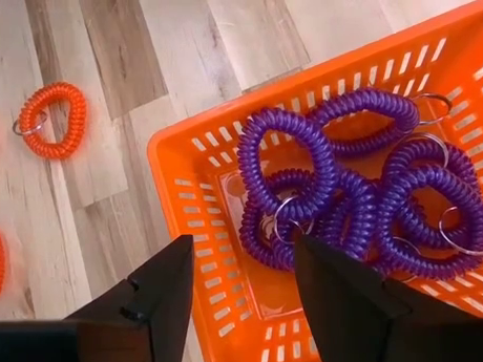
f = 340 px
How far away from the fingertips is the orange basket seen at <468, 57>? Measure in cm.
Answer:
12.8 cm
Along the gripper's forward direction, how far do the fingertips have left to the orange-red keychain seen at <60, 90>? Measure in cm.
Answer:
14.8 cm
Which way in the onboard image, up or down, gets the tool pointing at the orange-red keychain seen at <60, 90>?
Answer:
Up
